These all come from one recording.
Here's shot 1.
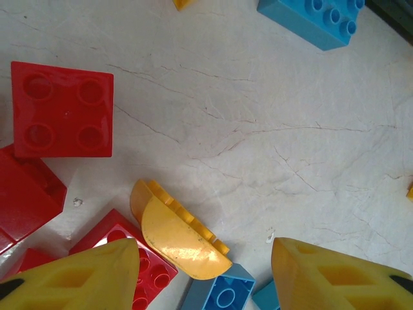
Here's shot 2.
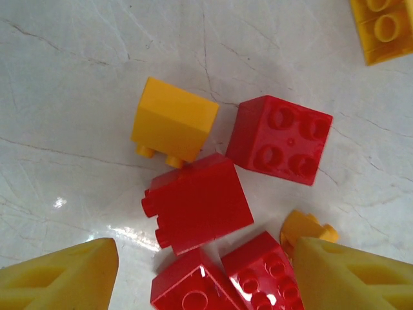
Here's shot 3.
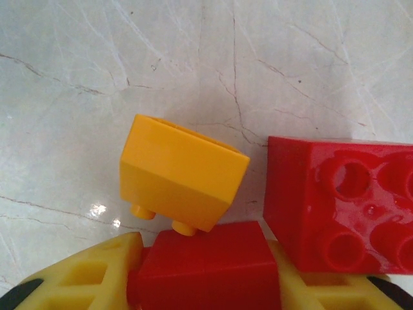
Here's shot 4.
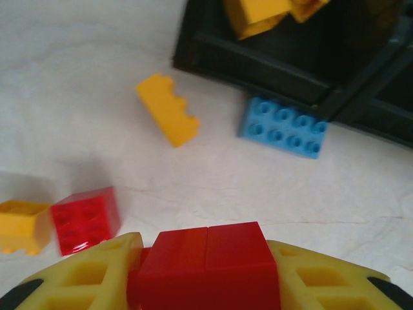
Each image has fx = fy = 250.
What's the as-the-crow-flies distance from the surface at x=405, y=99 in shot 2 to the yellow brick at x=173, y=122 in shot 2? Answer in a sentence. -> The surface at x=405, y=99 in shot 2 and the yellow brick at x=173, y=122 in shot 2 are 0.144m apart.
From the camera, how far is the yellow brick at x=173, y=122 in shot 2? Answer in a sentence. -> From where the picture was taken, the yellow brick at x=173, y=122 in shot 2 is about 0.107m away.
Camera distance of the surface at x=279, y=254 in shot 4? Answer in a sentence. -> In camera coordinates, the surface at x=279, y=254 in shot 4 has a depth of 0.074m.
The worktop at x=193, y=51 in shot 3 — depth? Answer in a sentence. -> Seen from the camera, the worktop at x=193, y=51 in shot 3 lies at a depth of 0.092m.
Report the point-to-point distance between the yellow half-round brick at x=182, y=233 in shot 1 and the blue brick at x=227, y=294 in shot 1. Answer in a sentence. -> As the crow flies, the yellow half-round brick at x=182, y=233 in shot 1 to the blue brick at x=227, y=294 in shot 1 is 0.064m.
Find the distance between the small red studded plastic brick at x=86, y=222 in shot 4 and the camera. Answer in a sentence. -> The z-distance from the camera to the small red studded plastic brick at x=86, y=222 in shot 4 is 0.154m.
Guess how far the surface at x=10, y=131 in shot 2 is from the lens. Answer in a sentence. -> From the lens, the surface at x=10, y=131 in shot 2 is about 0.125m away.
